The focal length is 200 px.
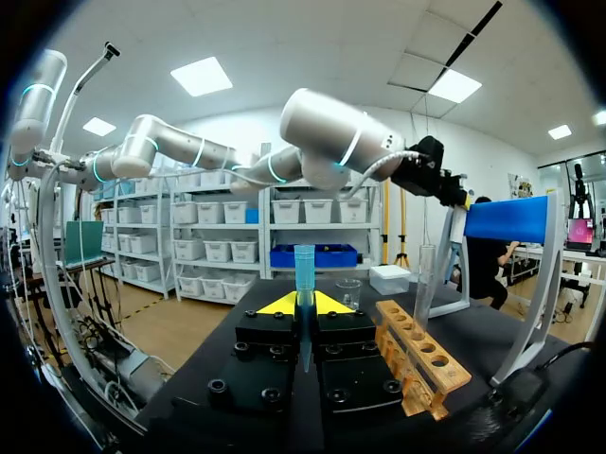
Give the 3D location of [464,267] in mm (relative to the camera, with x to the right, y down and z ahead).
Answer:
(390, 114, 372)

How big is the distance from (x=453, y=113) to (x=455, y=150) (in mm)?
622

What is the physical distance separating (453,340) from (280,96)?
2.80 metres

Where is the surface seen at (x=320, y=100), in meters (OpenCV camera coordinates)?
(0.020, -0.178, 0.256)

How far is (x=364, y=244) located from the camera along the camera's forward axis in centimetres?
242.3

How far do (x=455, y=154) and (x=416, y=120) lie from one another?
0.85 m

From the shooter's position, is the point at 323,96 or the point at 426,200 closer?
the point at 323,96

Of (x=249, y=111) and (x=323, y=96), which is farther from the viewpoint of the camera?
(x=249, y=111)

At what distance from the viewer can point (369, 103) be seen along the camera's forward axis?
2.36 metres

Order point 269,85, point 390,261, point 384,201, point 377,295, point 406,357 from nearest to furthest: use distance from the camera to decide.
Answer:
point 406,357 < point 377,295 < point 384,201 < point 269,85 < point 390,261

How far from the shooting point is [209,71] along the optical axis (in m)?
1.51

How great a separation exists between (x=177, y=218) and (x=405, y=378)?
2.38 meters

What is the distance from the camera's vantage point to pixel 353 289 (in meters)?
0.44

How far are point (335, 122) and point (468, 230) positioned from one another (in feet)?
1.07

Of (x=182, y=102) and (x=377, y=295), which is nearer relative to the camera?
(x=377, y=295)

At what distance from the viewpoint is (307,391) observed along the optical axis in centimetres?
20.4

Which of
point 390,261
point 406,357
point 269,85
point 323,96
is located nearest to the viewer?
point 406,357

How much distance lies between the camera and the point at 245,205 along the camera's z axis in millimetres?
2034

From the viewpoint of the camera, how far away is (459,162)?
2394mm

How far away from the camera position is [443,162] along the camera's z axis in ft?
7.89

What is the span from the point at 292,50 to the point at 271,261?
2.12 meters

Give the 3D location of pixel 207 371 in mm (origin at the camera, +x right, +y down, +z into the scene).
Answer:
(-159, 240, 222)

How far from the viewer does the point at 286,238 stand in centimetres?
247.1
